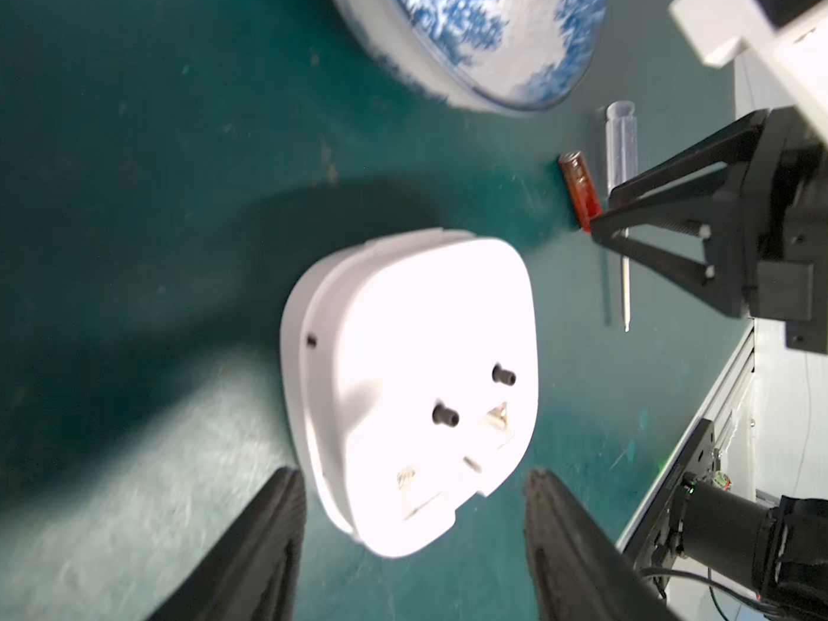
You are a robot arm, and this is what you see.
Would the gripper still be short of the white alarm after advancing 7 cm in the direction it points? Return a boolean. false
With a tolerance of 2 cm, is the gripper pointed at the white alarm? Return a boolean. true
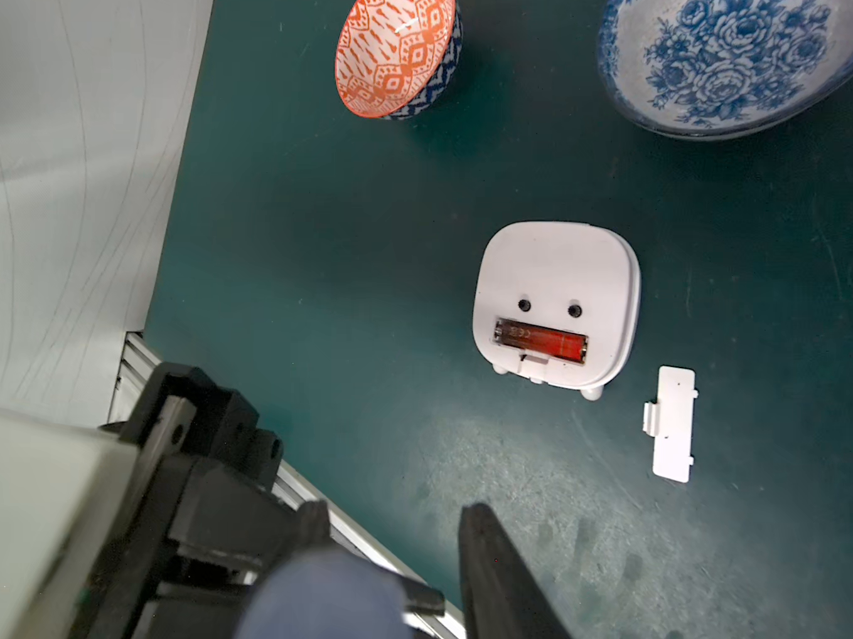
Would the gripper still be short of the white alarm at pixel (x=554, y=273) after advancing 33 cm in the direction it points? Return a boolean. false
With a tolerance of 5 cm, is the gripper pointed at the red battery? Return a boolean. false
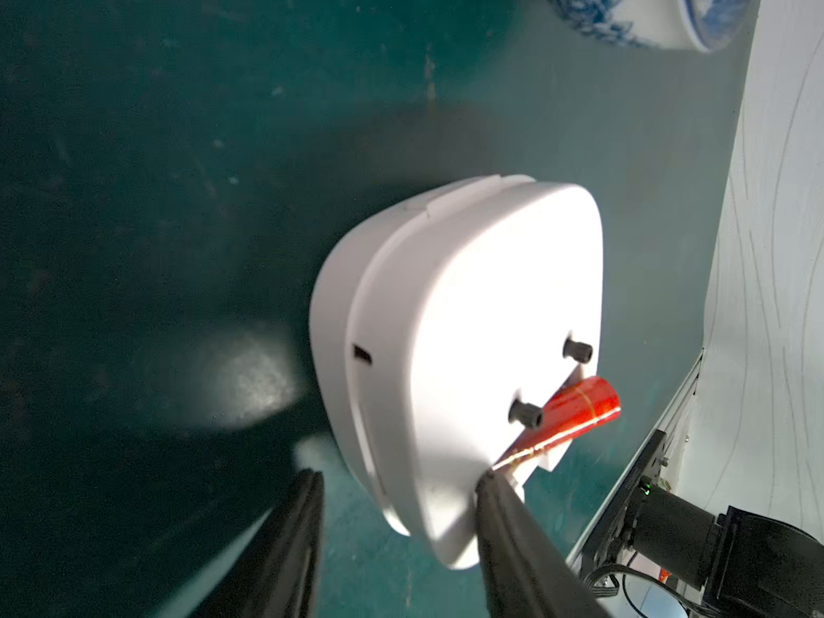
With a tolerance of 3 cm, is the gripper pointed at the alarm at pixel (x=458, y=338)? Return a boolean. false
